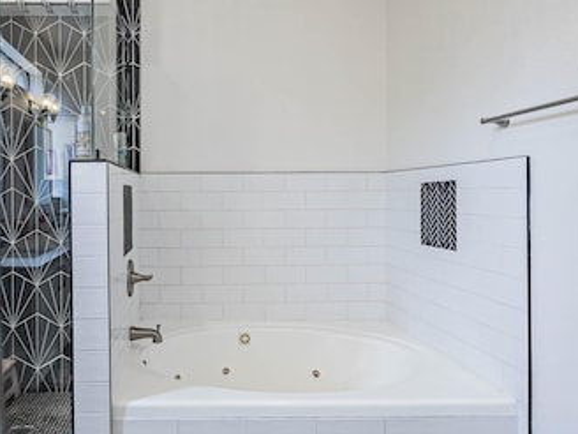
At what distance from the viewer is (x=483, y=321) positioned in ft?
7.59

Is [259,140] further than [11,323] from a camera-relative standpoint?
Yes

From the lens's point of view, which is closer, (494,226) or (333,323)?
(494,226)

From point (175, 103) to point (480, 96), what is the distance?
61.0 inches

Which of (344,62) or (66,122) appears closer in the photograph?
(66,122)

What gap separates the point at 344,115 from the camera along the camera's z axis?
3.16 meters

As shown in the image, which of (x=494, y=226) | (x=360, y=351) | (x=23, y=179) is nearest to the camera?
(x=23, y=179)

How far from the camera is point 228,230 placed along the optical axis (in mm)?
3033

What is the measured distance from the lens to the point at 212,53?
2.97 m

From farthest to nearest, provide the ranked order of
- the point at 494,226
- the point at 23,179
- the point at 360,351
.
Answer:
the point at 360,351, the point at 494,226, the point at 23,179

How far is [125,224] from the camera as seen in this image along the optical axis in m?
2.33

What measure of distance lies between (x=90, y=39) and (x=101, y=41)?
0.25m

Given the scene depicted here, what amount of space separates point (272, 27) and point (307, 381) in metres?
1.98

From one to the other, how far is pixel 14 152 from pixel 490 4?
1.93 m

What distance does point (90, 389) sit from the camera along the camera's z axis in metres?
1.85

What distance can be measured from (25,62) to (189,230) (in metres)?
1.36

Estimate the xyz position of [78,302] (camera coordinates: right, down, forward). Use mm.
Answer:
(-770, 313, 1850)

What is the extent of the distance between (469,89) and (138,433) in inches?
75.3

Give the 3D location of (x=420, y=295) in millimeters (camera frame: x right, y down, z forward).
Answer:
(627, 385, 2832)

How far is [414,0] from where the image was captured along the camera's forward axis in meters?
2.84

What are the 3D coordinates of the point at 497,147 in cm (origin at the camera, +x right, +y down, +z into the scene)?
(78, -27, 222)

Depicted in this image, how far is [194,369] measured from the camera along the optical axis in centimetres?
279

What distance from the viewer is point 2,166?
183cm
